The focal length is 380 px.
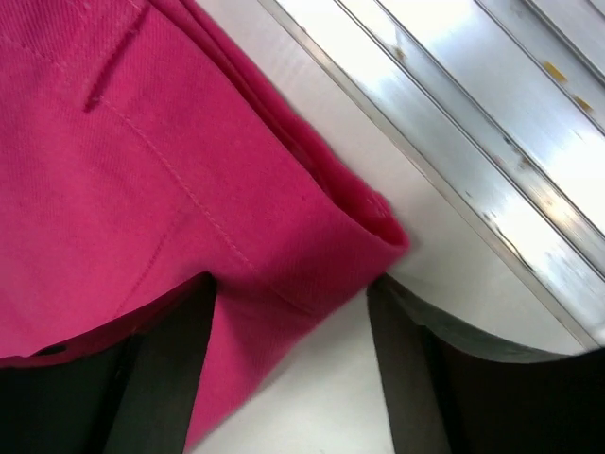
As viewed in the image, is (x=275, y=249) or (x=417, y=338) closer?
(x=417, y=338)

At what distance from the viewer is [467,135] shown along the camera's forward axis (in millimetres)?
128

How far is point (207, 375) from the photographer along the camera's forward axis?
0.183 metres

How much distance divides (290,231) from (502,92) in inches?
3.32

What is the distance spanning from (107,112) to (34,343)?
0.485ft

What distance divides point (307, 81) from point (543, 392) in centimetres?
12.1

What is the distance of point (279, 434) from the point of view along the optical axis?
0.215 metres

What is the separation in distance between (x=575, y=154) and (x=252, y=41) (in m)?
0.117

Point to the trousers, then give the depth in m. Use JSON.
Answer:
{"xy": [190, 180], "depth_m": 0.144}

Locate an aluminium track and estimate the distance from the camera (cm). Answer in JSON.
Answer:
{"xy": [492, 123], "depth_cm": 12.6}

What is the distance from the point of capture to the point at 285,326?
6.23 inches

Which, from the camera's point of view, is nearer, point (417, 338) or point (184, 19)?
point (417, 338)

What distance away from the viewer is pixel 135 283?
16.9 cm

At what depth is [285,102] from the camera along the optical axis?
13.9cm

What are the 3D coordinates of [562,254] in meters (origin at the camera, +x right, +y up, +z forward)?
(0.091, -0.009, 0.130)

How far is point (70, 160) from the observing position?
0.157 m

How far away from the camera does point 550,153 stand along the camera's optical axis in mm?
121

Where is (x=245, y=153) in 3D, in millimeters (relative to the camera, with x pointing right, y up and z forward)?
(-22, 28, 137)

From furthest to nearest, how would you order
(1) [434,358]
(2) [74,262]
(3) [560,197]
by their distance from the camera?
(2) [74,262] → (3) [560,197] → (1) [434,358]
